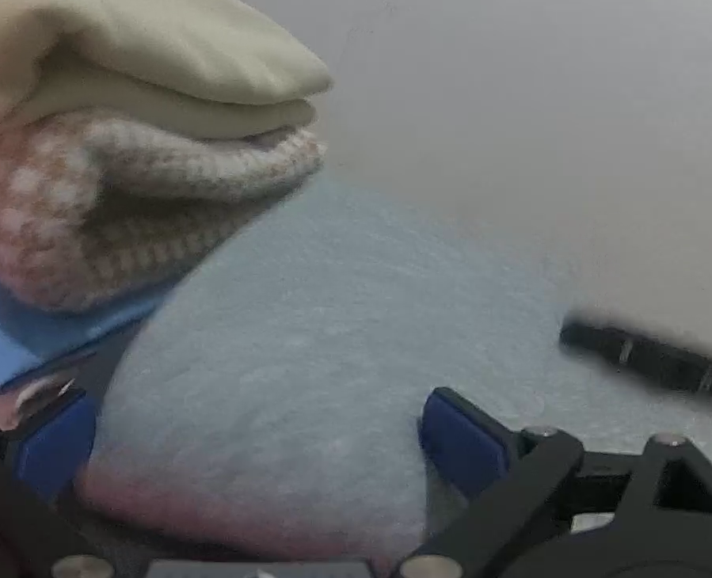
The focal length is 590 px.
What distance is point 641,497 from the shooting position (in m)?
0.078

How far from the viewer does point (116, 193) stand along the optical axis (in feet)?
0.539

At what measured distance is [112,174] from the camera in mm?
153

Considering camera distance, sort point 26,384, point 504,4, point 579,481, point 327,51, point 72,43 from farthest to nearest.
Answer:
point 327,51
point 504,4
point 26,384
point 72,43
point 579,481

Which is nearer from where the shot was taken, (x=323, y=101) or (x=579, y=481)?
(x=579, y=481)

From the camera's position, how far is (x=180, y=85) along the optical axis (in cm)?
16.9

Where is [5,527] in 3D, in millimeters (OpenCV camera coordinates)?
(-44, 32, 62)

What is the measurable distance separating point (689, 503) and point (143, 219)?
0.171 m

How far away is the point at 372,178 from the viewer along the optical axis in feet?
3.640

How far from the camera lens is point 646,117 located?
91.4 centimetres

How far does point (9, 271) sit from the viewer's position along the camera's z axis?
0.476 ft

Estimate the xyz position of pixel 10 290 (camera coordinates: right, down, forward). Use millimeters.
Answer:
(-100, 1, 152)

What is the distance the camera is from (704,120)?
0.880 m

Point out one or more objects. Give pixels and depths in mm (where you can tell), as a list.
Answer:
- pink-and-white checked knit (32,203): 135 mm
- pale blue fleece garment (332,353)

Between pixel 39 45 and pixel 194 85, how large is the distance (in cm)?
5.6

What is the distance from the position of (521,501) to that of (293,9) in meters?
1.139

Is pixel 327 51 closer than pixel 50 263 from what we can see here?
No

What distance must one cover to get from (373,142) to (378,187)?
86 millimetres
